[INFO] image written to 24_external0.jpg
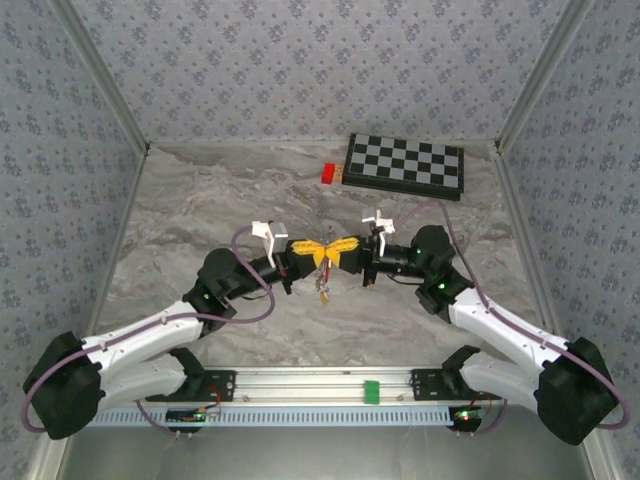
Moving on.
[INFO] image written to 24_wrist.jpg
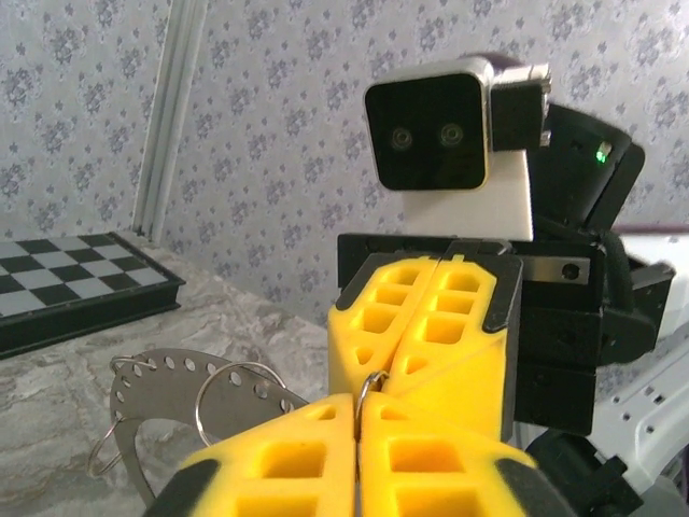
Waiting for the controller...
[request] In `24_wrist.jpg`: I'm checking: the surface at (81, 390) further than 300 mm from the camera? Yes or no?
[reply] yes
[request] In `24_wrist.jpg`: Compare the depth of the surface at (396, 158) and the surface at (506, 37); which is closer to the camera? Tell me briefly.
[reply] The surface at (396, 158), by the look of it.
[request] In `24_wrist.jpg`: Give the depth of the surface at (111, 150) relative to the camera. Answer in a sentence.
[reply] The depth is 729 mm.
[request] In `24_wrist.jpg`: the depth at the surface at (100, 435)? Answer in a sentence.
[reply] That's 388 mm.
